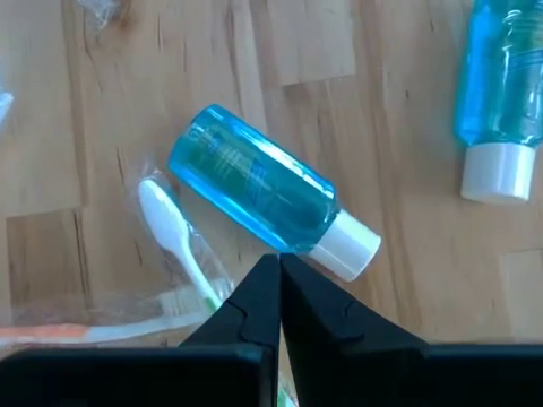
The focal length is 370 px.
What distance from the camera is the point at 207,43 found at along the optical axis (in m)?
0.171

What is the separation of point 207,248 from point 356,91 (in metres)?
0.097

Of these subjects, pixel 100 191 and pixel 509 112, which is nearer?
pixel 509 112

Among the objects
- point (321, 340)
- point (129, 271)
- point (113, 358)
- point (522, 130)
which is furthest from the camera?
point (129, 271)

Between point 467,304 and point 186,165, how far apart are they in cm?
13.1

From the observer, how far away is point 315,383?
2.80 inches

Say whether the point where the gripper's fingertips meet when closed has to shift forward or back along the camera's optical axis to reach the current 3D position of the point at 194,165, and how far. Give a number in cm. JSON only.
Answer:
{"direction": "forward", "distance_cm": 3.9}

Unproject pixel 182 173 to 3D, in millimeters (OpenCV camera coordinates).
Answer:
(-37, -13, 152)

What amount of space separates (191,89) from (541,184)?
6.19 inches

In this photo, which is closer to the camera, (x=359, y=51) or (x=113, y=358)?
(x=113, y=358)

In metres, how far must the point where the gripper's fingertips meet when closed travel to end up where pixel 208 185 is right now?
0.055

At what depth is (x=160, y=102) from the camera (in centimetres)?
17.0

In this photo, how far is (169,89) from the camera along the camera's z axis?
170 mm

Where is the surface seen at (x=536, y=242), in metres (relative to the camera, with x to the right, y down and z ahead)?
(0.109, 0.016, 0.157)

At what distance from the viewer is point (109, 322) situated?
0.163 metres

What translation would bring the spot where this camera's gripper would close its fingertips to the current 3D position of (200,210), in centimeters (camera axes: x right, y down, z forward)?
(-3.6, -1.5, 5.5)

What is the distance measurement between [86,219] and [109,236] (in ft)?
0.046

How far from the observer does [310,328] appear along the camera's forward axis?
2.86 inches

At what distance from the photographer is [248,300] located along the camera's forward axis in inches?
2.87

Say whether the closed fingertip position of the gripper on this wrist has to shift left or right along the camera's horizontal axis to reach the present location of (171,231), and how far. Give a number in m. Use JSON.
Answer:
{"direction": "left", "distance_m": 0.043}

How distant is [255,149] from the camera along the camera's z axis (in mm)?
146

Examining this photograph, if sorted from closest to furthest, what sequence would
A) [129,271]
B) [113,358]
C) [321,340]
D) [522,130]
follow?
[113,358]
[321,340]
[522,130]
[129,271]

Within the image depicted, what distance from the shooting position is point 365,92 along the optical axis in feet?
0.542

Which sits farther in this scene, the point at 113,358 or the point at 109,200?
the point at 109,200

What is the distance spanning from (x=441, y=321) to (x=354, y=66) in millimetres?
117

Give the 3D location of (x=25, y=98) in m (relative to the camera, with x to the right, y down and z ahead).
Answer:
(-0.123, -0.053, 0.174)

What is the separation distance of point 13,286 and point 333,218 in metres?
0.154
